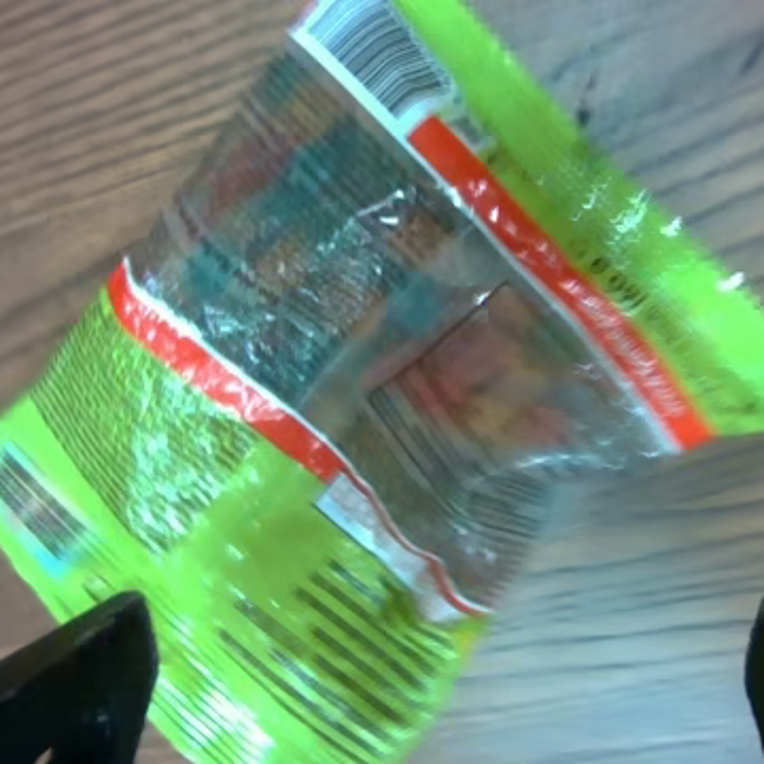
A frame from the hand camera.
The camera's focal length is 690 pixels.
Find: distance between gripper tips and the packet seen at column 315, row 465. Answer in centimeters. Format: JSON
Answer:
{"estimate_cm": 8.3}
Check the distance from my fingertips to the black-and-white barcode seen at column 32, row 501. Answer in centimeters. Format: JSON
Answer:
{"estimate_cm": 13.4}
